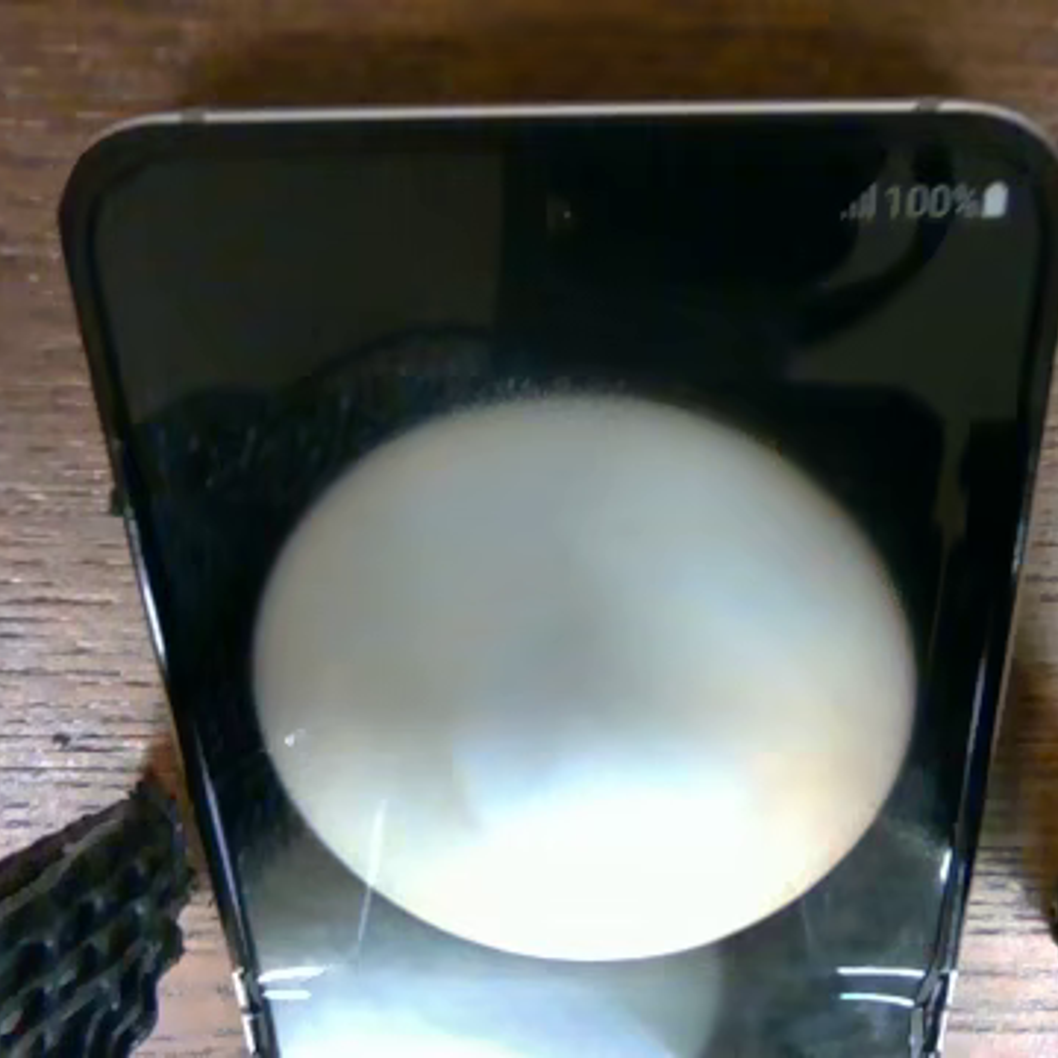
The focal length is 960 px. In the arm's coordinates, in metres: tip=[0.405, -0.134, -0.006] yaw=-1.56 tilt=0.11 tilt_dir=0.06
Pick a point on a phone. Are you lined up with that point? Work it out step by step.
Phone: pixel (768, 268)
Where the gripper would land: (633, 868)
Error right in the picture ≈ 0.010 m
Error up in the picture ≈ 0.058 m
Picture right, in the arm's axes = (cos(yaw), sin(yaw)) = (cos(-1.56), sin(-1.56)) = (0.011, -1.000)
Picture up, in the arm's axes = (-sin(yaw), cos(yaw)) = (1.000, 0.011)
Move = error right * picture right + error up * picture up = 0.010 * (0.011, -1.000) + 0.058 * (1.000, 0.011) = (0.058, -0.009) m
New position = tip + move = (0.405, -0.134) + (0.058, -0.009) = (0.463, -0.143) m
Length of the move = sqrt(0.058^2 + (-0.009)^2) = 0.059 m
Lined up (within 0.02 m)? 0.059 >= 0.02, so no
